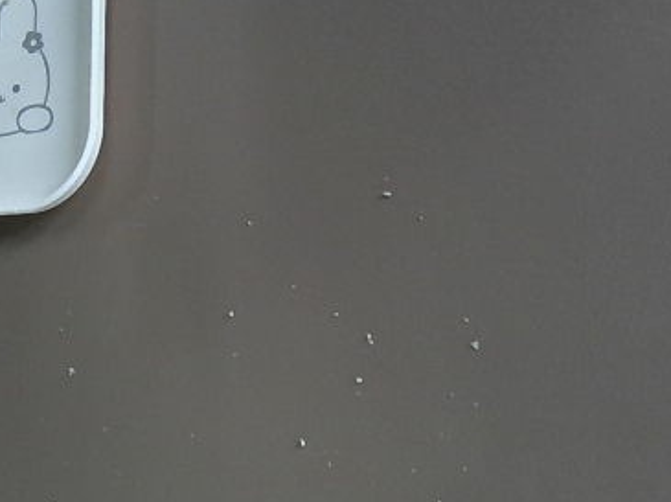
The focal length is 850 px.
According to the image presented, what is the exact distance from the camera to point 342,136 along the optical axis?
12.16 inches

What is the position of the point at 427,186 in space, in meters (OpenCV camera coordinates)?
(0.031, -0.022, 0.297)

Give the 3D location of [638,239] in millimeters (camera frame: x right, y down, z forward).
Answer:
(94, -3, 274)

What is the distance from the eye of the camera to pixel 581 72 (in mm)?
285

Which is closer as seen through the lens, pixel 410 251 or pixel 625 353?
pixel 625 353

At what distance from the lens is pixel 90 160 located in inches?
12.96

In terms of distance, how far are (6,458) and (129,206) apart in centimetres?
11.7

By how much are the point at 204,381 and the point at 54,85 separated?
0.14m

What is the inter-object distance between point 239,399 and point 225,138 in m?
0.10

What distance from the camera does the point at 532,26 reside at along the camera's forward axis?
11.49 inches

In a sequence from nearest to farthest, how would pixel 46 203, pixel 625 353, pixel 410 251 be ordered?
pixel 625 353 < pixel 410 251 < pixel 46 203

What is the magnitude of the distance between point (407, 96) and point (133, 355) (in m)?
0.14

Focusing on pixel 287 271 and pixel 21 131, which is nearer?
pixel 287 271

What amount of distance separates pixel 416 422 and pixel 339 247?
0.218ft

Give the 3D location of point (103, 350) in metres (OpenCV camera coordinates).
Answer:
(-0.092, 0.039, 0.331)

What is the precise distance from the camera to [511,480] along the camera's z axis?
0.28 metres

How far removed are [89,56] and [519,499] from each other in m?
0.24

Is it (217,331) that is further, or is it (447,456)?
(217,331)

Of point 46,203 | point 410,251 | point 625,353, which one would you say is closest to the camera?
point 625,353

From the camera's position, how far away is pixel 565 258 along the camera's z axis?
11.02 inches

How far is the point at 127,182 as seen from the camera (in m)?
0.34

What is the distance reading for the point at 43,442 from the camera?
33.5cm

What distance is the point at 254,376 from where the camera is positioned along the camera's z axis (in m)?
0.31
